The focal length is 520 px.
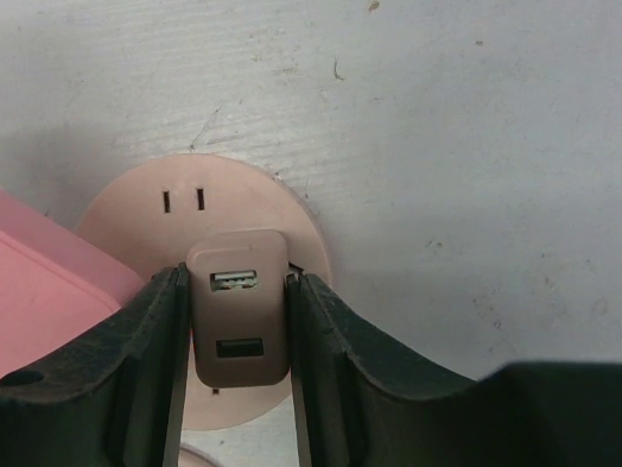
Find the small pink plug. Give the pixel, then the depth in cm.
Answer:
[236, 338], 13.6 cm

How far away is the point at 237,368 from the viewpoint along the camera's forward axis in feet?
0.451

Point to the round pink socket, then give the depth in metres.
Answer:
(253, 187), 0.179 metres

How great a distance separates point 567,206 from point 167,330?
0.161 metres

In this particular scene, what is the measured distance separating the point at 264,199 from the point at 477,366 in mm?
106

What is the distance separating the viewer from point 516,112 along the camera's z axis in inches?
8.01

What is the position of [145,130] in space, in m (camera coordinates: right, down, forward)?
(-0.070, -0.043, 0.209)

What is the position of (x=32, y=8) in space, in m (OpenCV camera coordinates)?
(-0.122, -0.098, 0.209)

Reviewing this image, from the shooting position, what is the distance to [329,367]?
0.298 ft

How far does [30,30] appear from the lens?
8.24 inches

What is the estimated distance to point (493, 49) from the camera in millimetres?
203

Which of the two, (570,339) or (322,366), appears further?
(570,339)

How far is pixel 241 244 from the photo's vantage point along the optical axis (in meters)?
0.136

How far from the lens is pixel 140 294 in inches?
4.58

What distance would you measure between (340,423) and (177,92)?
16.5cm

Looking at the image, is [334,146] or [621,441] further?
[334,146]

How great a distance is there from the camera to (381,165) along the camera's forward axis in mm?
206

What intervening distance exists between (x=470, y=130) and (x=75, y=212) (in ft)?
0.542

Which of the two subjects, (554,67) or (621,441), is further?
(554,67)
